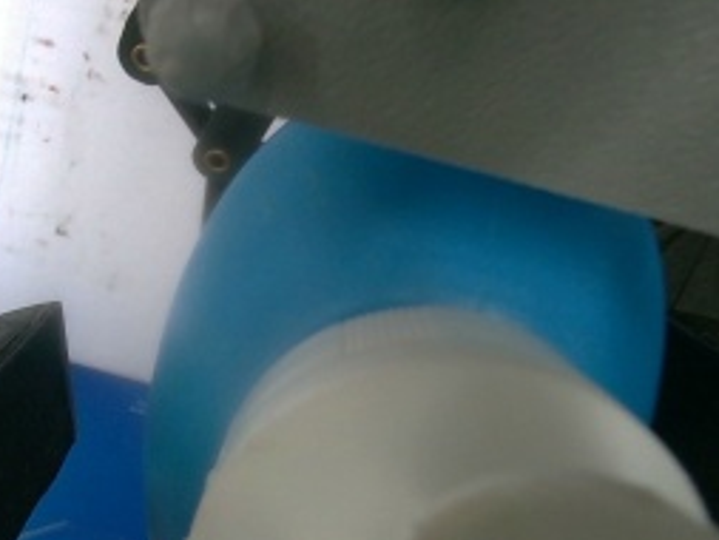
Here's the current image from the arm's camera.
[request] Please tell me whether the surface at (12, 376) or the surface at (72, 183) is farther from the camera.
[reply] the surface at (72, 183)
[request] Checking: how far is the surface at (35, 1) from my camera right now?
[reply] 12.3 inches
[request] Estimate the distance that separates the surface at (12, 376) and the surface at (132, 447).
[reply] 9.7 inches
